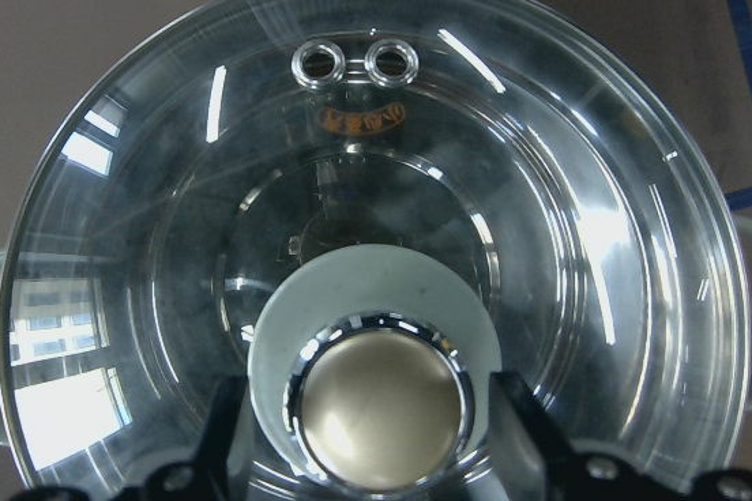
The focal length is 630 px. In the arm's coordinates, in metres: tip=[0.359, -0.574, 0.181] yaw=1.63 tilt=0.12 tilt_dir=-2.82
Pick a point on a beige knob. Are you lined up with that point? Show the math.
Beige knob: pixel (382, 406)
Going straight down, the gripper lands at: (368, 406)
Gap right in the image ~ 0.002 m
Gap up in the image ~ 0.006 m
Image right, in the arm's axes = (cos(yaw), sin(yaw)) = (cos(1.63), sin(1.63)) = (-0.059, 0.998)
Image up, in the arm's axes = (-sin(yaw), cos(yaw)) = (-0.998, -0.059)
Move = gap right * image right + gap up * image up = 0.002 * (-0.059, 0.998) + 0.006 * (-0.998, -0.059) = (-0.006, 0.002) m
Target = tip + move = (0.359, -0.574) + (-0.006, 0.002) = (0.353, -0.572) m
Distance to move = sqrt((-0.006)**2 + 0.002**2) = 0.006 m
Lined up (within 0.02 m)? 0.006 < 0.02, so yes
